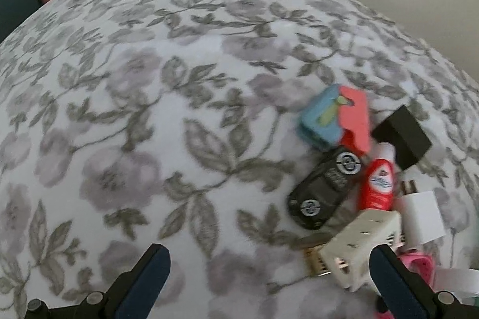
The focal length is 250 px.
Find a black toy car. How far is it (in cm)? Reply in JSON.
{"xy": [312, 203], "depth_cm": 16.0}
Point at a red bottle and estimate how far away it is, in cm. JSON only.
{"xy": [376, 193], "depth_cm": 16.9}
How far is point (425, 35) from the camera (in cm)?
34.6
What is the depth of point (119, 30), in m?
0.228
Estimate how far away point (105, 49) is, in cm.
21.1
